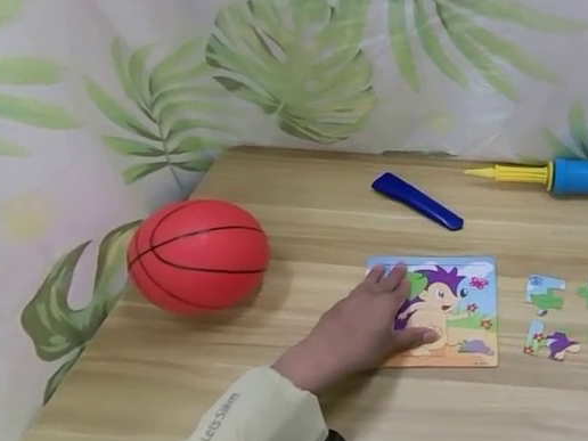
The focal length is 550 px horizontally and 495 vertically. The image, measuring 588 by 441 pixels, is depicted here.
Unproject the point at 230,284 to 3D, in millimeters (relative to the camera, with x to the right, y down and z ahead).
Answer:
(-57, 69, 600)

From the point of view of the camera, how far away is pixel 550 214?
2.112 feet

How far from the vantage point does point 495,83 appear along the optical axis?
25.30 inches

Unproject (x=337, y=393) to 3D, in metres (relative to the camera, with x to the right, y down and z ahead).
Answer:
(0.042, 0.188, 0.570)

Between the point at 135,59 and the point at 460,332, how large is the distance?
1.663 ft

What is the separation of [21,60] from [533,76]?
51.9cm

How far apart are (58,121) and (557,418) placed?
1.924 feet

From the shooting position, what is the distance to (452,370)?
0.542 meters

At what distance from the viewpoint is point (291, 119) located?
75.7 centimetres

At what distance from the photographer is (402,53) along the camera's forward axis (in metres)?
0.623

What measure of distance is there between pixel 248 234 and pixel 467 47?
1.107 feet

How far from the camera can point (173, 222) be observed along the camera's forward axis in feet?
1.961

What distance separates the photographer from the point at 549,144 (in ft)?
2.204

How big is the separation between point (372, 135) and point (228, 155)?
0.672 feet

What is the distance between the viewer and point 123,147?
740 mm

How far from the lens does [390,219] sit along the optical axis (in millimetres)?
694

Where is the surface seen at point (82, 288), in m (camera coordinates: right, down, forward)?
(-0.204, 0.076, 0.686)
